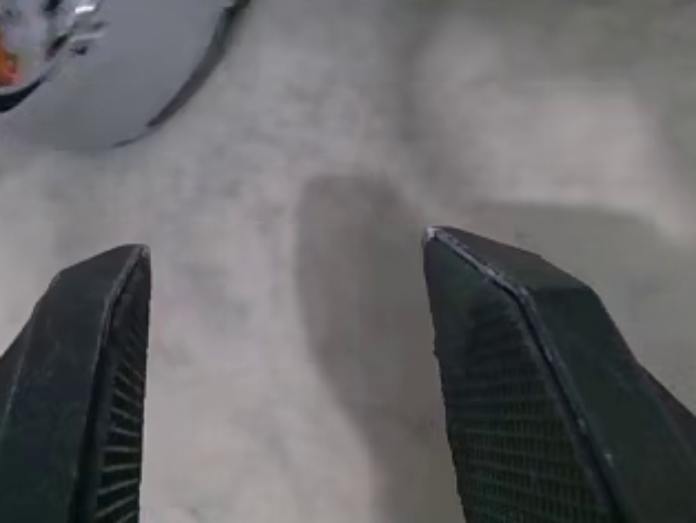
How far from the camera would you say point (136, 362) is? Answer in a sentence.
Looking through the camera, point (136, 362) is about 8.5 centimeters away.
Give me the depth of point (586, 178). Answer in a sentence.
Point (586, 178) appears at a camera distance of 11.2 centimeters.
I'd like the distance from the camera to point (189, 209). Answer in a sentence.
The distance between the lens and point (189, 209) is 15.5 centimeters.
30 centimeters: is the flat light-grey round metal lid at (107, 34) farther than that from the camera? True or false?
false
